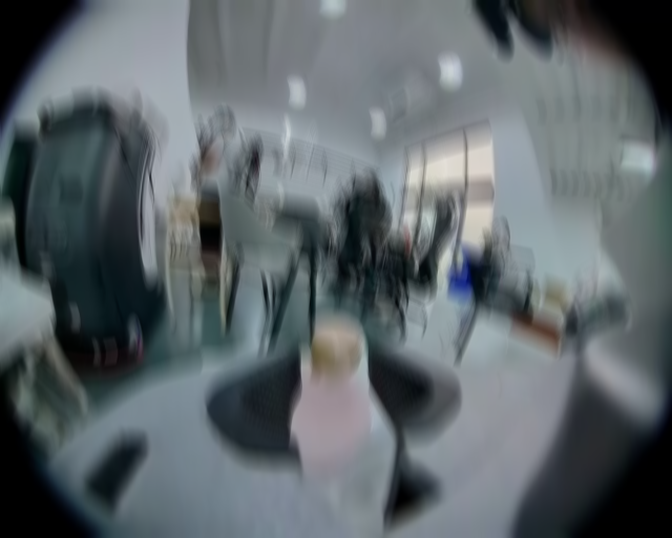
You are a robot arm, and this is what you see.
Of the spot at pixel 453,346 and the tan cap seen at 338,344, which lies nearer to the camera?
The tan cap seen at 338,344 is nearer.
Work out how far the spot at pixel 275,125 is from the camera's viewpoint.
Around 458.5 cm.
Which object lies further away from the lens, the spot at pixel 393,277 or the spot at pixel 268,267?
I think the spot at pixel 393,277.
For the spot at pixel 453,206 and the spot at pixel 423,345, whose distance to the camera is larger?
The spot at pixel 453,206 is deeper.
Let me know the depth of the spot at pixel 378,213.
147.7 cm.
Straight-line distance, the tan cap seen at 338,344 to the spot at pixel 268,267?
Close to 72.1 cm.
